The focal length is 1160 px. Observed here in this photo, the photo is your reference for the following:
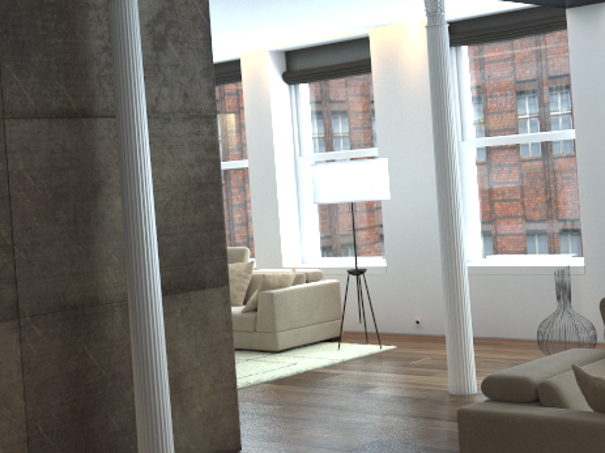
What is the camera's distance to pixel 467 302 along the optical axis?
8.29 metres

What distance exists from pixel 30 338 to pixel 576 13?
20.3 feet

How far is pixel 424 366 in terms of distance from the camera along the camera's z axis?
31.5 ft

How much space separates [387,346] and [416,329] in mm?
835

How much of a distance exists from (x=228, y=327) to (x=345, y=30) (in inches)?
200

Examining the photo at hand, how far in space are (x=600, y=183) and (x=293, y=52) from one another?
3873 millimetres

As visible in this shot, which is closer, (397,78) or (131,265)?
(131,265)

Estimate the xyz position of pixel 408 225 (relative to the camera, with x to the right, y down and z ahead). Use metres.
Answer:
(1.02, -0.01, 11.37)

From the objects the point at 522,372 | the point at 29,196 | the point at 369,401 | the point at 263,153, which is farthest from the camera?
the point at 263,153

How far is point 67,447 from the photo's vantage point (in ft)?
19.5

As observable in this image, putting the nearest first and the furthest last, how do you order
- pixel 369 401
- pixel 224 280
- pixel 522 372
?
pixel 522 372 < pixel 224 280 < pixel 369 401

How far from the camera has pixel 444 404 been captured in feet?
26.2

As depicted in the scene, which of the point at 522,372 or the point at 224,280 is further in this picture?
the point at 224,280

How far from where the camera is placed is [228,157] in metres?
13.4

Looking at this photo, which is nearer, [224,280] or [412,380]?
[224,280]

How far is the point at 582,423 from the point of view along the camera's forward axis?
457 centimetres

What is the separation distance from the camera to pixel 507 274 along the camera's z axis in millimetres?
10723

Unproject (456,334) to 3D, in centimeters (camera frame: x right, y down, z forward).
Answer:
(107, 76, 827)

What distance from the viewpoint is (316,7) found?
31.2ft

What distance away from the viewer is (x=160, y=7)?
6520mm

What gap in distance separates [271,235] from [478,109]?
2.70 meters

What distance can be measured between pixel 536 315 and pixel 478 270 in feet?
2.25

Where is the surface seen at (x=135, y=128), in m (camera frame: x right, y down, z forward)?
(-0.87, -0.51, 5.96)
